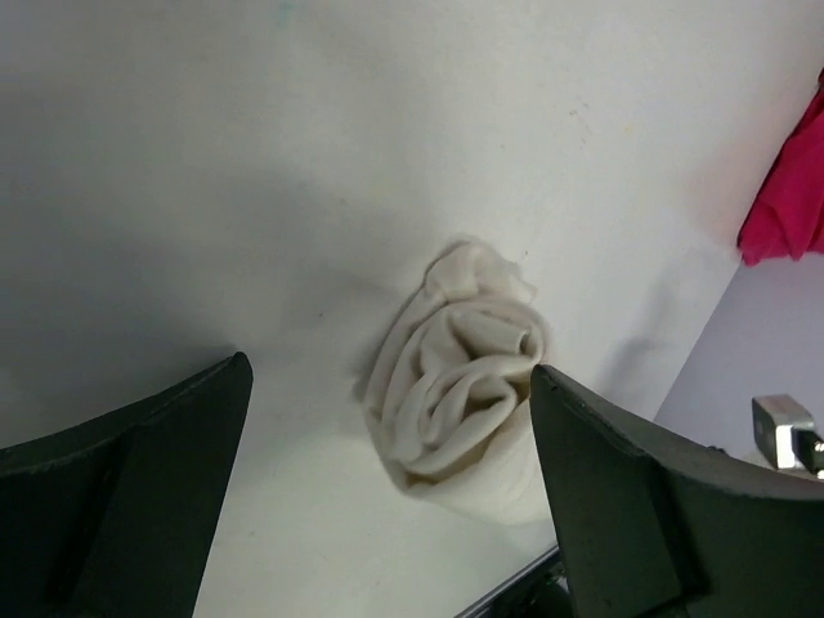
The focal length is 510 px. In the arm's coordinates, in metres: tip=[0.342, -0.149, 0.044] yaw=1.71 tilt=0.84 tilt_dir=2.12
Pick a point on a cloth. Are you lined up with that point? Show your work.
Cloth: at (447, 392)
Where the gripper would land if lowered straight down: (320, 325)
Gap right in the image: about 0.029 m
Gap up in the image: about -0.027 m
Image right, in the arm's axes = (cos(yaw), sin(yaw)) = (cos(1.71), sin(1.71)) = (-0.139, 0.990)
Image up, in the arm's axes = (-sin(yaw), cos(yaw)) = (-0.990, -0.139)
Move = gap right * image right + gap up * image up = 0.029 * (-0.139, 0.990) + (-0.027) * (-0.990, -0.139) = (0.023, 0.032) m
New position = tip + move = (0.342, -0.149) + (0.023, 0.032) = (0.365, -0.117) m
Distance to move = sqrt(0.023^2 + 0.032^2) = 0.039 m
Lined up (within 0.02 m)? 0.039 >= 0.02, so no
